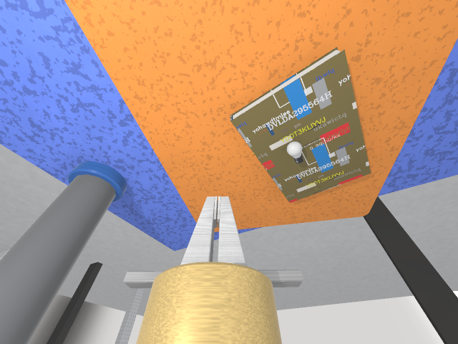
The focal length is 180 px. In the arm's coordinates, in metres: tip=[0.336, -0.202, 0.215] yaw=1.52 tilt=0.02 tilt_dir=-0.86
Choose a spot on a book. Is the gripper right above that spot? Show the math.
Book: pixel (309, 122)
Spot straight below the gripper: (223, 119)
Offset right in the picture: about 0.115 m
Offset up in the picture: about 0.005 m
Picture right, in the arm's axes = (cos(yaw), sin(yaw)) = (cos(1.52), sin(1.52)) = (0.051, 0.999)
Picture up, in the arm's axes = (-sin(yaw), cos(yaw)) = (-0.999, 0.051)
Move = offset right * picture right + offset up * picture up = 0.115 * (0.051, 0.999) + 0.005 * (-0.999, 0.051) = (0.001, 0.115) m
Target = tip + move = (0.336, -0.202) + (0.001, 0.115) = (0.337, -0.087) m
Length of the move = sqrt(0.001^2 + 0.115^2) = 0.115 m
Lined up (within 0.02 m)? 0.115 >= 0.02, so no
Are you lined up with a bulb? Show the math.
Bulb: pixel (295, 151)
Spot straight below the gripper: (223, 119)
Offset right in the picture: about 0.100 m
Offset up in the picture: about -0.028 m
Picture right, in the arm's axes = (cos(yaw), sin(yaw)) = (cos(1.52), sin(1.52)) = (0.051, 0.999)
Picture up, in the arm's axes = (-sin(yaw), cos(yaw)) = (-0.999, 0.051)
Move = offset right * picture right + offset up * picture up = 0.100 * (0.051, 0.999) + (-0.028) * (-0.999, 0.051) = (0.033, 0.098) m
Target = tip + move = (0.336, -0.202) + (0.033, 0.098) = (0.369, -0.104) m
Length of the move = sqrt(0.033^2 + 0.098^2) = 0.103 m
Lined up (within 0.02 m)? 0.103 >= 0.02, so no
